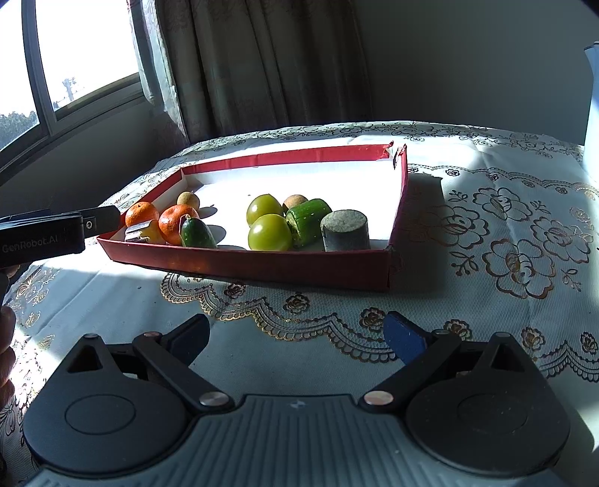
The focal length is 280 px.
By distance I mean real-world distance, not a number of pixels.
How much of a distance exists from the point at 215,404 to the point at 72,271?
370 millimetres

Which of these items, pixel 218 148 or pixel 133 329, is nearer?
pixel 133 329

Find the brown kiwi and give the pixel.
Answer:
(188,199)

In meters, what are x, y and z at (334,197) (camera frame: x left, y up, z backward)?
(-0.038, 0.052, -0.280)

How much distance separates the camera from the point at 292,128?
588mm

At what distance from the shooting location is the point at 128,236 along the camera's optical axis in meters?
0.25

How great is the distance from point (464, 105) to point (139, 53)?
1.19 m

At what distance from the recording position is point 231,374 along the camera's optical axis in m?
0.15

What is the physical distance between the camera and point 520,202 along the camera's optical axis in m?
0.22

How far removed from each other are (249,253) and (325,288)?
0.06 meters

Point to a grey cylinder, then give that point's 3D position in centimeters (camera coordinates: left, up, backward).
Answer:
(345, 229), at (-3.2, 1.3, -18.0)

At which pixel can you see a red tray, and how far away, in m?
(262, 264), 0.184 m

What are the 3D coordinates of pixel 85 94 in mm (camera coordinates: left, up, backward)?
(686, 504, -611)

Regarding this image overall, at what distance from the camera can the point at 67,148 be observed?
62.7 cm

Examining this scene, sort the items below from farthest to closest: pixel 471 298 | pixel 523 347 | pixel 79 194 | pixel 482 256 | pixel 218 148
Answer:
pixel 79 194 > pixel 218 148 > pixel 482 256 > pixel 471 298 > pixel 523 347

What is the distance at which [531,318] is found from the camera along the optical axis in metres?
0.12

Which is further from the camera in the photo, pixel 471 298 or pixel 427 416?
pixel 471 298

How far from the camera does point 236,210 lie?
30.7cm

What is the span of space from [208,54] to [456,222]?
77.0 cm

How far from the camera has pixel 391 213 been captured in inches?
9.45
